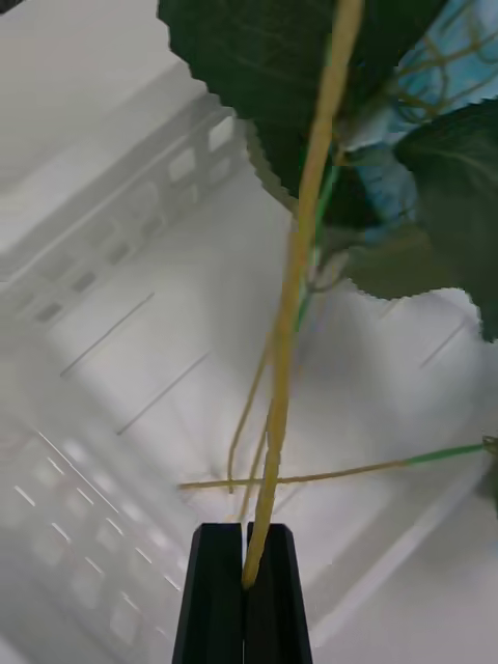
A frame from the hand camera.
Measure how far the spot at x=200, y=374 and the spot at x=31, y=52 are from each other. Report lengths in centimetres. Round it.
I get 23 centimetres.

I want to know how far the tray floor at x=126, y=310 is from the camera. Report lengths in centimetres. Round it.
Roughly 26 centimetres from the viewpoint.

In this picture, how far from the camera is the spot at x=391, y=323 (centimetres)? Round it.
28 centimetres.

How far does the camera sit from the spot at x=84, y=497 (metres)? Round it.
Looks like 0.25 metres.

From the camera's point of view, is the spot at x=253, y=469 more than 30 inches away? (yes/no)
no

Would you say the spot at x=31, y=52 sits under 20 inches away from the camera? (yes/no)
yes

